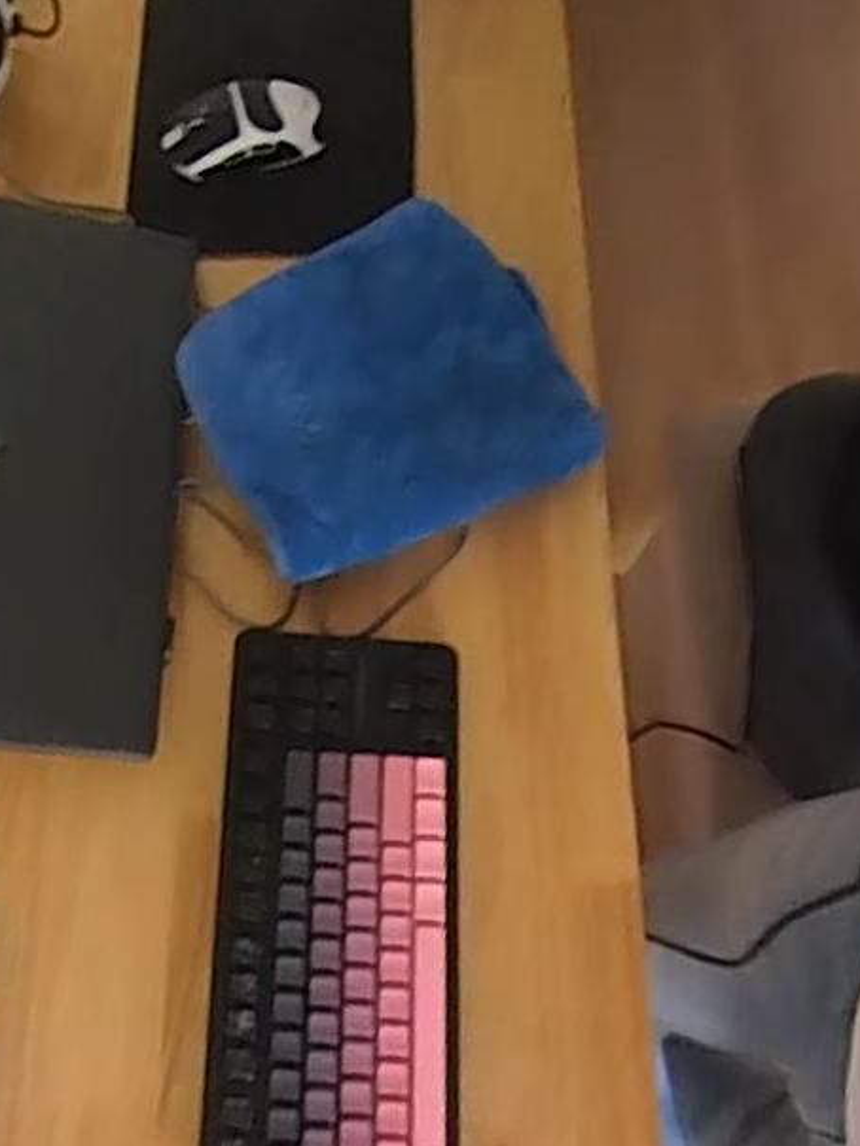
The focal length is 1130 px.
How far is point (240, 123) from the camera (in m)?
0.798
